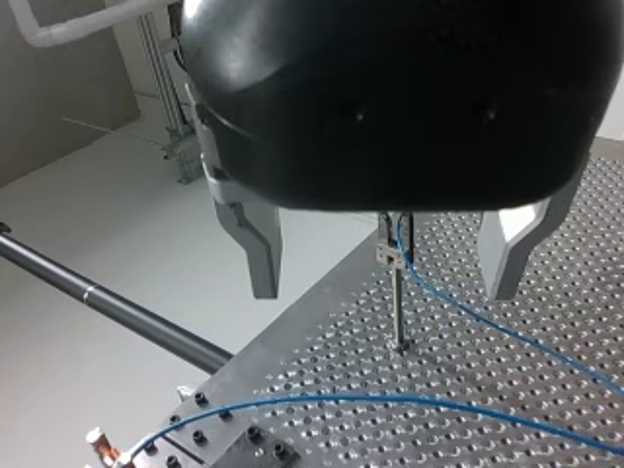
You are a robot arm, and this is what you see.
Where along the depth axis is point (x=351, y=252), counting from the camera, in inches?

27.8

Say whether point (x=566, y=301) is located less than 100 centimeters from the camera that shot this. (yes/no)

Yes.

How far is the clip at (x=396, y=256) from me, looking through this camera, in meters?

0.500

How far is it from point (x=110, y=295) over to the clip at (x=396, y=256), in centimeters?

39.9

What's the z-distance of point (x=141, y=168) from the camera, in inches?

99.5

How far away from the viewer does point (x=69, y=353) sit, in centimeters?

170.4

